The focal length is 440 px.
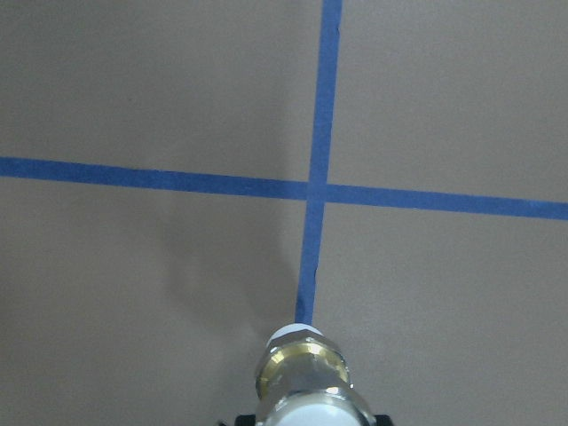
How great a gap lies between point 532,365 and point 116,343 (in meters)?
0.249

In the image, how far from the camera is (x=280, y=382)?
184 mm

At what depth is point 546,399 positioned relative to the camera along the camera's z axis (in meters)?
0.273

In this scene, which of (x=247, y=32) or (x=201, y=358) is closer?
(x=247, y=32)

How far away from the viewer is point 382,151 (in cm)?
24.0

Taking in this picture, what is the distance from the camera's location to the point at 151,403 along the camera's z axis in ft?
0.824

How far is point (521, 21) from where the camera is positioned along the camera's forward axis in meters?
0.236

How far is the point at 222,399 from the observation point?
25.5 centimetres

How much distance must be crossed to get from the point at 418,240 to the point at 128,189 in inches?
6.40

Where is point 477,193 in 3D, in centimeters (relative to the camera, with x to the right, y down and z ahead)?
(9.1, -1.1, 24.9)

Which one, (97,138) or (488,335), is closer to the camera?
(97,138)

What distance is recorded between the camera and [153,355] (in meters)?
0.247

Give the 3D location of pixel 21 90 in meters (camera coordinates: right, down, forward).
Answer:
(-0.152, -0.063, 0.220)

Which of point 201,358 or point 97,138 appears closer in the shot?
point 97,138

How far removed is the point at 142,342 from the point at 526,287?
22.7 centimetres

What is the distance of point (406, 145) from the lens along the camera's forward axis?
0.241m

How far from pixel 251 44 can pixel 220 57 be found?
1.7 centimetres

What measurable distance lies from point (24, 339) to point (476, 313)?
0.259 metres

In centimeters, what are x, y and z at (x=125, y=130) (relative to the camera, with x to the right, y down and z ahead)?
(-10.2, -4.3, 22.7)

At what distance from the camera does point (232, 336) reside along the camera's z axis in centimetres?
24.9

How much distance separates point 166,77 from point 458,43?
0.157 meters
